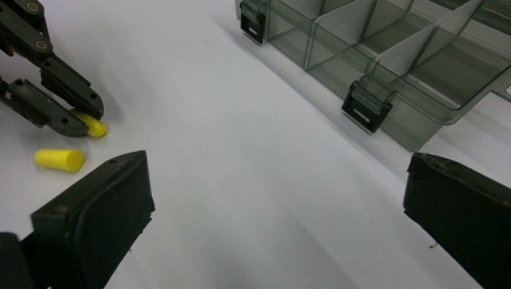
How far should the jaws open to grab the yellow earplug located at (59, 159)?
Answer:
1.1cm
Can you estimate how far the yellow earplug located at (59, 159) is from the latch located at (252, 17)?
Answer:
16.4cm
Tell me which of the yellow earplug located at (59, 159) and the latch located at (252, 17) is more distant from the lens.
Answer:
The latch
